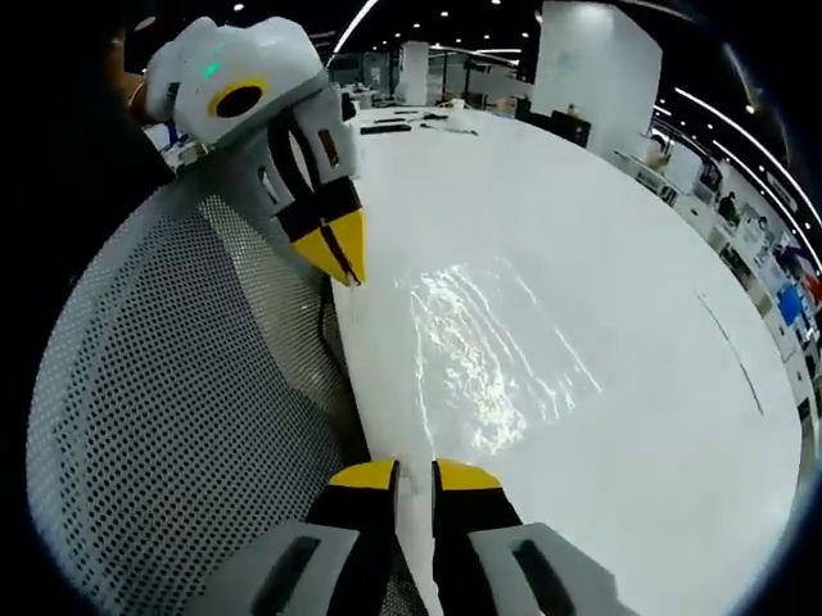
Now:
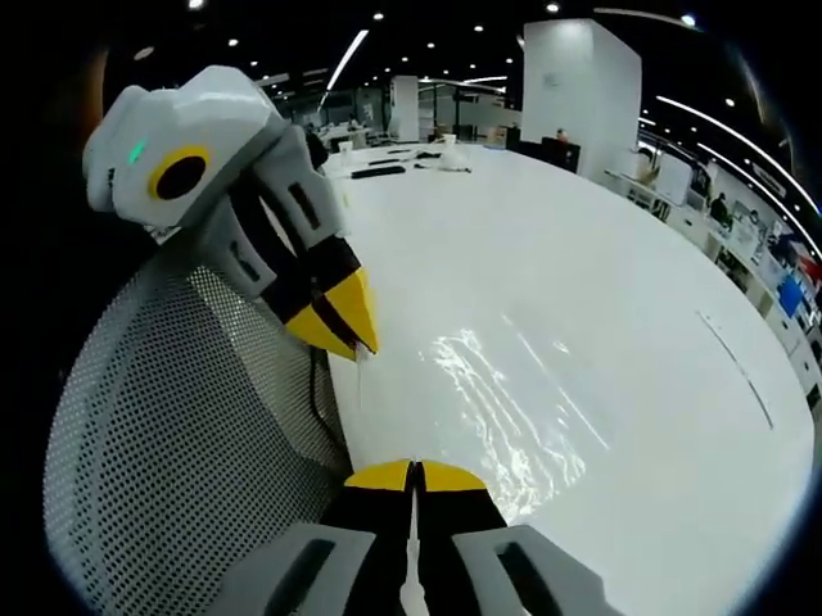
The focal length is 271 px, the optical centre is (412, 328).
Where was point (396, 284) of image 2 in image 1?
[399, 225]
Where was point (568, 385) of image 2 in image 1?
[562, 326]
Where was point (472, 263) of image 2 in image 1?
[473, 212]
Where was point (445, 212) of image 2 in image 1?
[449, 167]
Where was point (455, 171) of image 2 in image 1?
[461, 132]
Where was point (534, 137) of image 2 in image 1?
[545, 110]
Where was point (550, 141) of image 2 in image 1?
[560, 115]
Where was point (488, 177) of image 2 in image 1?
[495, 141]
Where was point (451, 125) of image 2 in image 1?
[460, 92]
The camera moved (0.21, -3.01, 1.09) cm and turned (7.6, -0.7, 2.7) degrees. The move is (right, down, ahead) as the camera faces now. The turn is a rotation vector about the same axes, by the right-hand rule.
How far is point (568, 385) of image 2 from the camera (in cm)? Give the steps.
Match in image 1: (562, 326)
Lens distortion: too large to triangulate
Estimated depth ≈ 21.1 cm
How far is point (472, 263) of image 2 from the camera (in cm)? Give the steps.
Match in image 1: (473, 212)
Lens distortion: too large to triangulate
Estimated depth ≈ 34.7 cm
